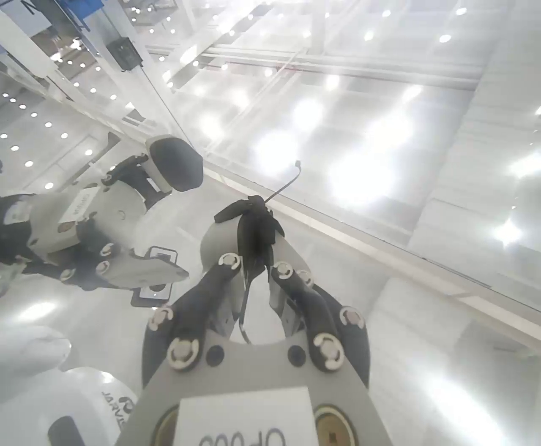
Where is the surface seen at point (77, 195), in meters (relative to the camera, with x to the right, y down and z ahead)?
(-0.145, -0.021, 0.150)

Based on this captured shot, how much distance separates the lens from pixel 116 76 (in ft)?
14.976

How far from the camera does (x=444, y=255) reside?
3.971m

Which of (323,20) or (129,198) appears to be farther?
(323,20)

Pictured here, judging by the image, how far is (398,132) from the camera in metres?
4.371

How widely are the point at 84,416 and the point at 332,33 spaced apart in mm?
7422

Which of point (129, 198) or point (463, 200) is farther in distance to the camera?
point (463, 200)

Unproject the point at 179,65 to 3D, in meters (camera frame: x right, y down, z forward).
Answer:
(-2.456, -4.767, 5.760)

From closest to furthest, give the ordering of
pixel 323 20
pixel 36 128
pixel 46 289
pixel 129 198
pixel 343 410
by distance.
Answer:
pixel 343 410 < pixel 129 198 < pixel 46 289 < pixel 323 20 < pixel 36 128

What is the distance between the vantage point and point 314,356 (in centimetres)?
5.9

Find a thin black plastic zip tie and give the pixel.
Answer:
[280, 190]

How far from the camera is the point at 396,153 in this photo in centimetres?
436.6

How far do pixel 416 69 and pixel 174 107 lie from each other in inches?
242.25

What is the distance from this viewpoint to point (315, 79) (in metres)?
5.125

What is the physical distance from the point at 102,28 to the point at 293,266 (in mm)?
6426

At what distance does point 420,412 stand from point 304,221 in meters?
4.311

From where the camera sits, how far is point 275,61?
5501 mm

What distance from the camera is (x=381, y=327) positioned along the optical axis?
4157 mm
